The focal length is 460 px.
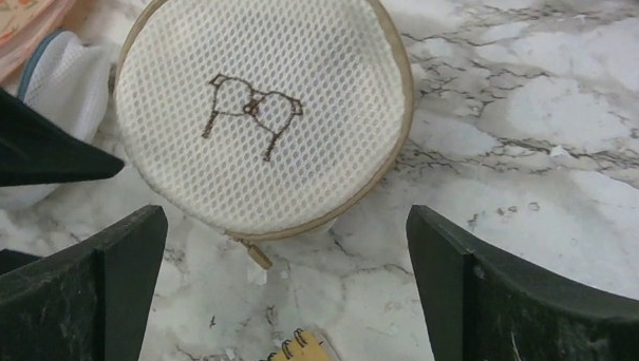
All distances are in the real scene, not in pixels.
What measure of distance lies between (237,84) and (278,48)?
3.1 centimetres

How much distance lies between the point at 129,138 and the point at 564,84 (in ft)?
0.868

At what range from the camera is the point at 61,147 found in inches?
7.79

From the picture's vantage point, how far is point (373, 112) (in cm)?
23.6

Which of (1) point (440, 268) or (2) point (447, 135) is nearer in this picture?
(1) point (440, 268)

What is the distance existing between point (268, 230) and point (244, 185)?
0.090ft

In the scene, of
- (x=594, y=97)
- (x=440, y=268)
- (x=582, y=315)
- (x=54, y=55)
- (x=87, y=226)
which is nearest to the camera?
(x=582, y=315)

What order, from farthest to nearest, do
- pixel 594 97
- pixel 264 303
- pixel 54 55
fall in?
pixel 54 55 > pixel 264 303 > pixel 594 97

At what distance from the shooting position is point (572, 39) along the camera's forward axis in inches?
11.51

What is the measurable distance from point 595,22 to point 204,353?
1.131 feet

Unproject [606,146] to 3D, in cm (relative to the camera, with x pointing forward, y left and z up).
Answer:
(27.3, -16.9, 2.0)

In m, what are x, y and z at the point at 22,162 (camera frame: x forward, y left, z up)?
(0.183, 0.122, 0.008)

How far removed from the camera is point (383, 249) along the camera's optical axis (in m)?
0.305

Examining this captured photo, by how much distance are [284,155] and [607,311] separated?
191 millimetres

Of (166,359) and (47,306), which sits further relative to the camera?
(166,359)

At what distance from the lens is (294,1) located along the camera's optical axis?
24.4 cm

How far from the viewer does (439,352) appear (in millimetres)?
120

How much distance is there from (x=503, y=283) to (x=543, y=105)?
0.241m

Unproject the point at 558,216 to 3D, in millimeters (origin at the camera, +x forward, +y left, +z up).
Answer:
(274, -140, -21)

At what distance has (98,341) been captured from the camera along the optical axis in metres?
0.099

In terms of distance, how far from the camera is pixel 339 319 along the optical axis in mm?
304

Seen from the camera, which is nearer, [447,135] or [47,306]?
[47,306]

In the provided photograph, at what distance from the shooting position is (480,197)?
291 millimetres
